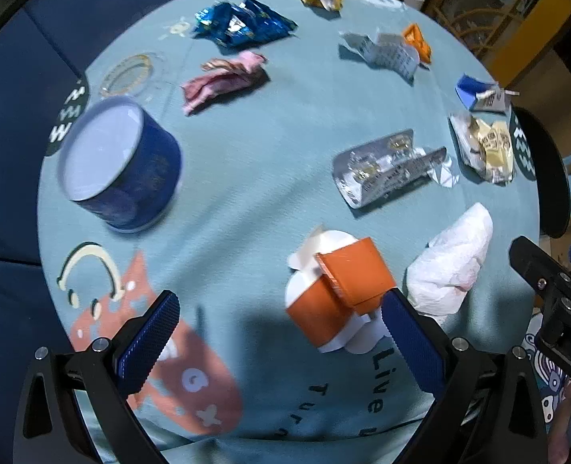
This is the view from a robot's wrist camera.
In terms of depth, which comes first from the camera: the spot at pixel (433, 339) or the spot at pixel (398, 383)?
the spot at pixel (433, 339)
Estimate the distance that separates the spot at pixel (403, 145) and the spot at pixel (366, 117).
4.2 cm
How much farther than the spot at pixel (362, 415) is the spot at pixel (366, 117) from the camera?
4.2 cm
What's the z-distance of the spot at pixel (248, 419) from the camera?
13.0 cm
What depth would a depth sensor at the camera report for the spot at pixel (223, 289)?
14.6 cm
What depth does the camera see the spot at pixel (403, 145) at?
15.2 cm
